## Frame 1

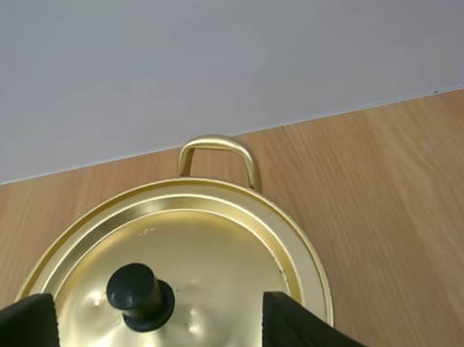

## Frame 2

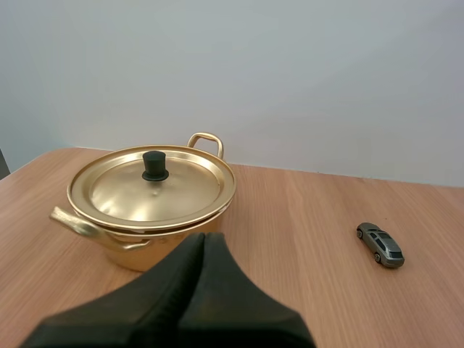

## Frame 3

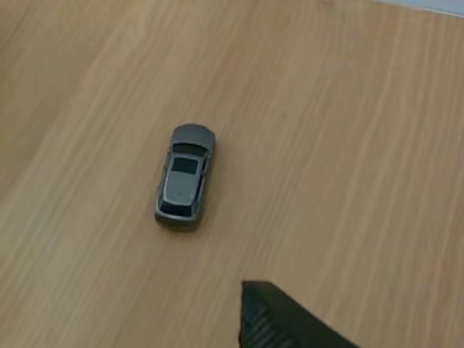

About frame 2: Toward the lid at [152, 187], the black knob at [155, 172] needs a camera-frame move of 0.0 centimeters left, 1.6 centimeters down and 0.8 centimeters back.
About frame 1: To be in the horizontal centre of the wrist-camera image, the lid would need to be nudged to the right.
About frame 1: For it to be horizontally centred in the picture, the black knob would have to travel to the right.
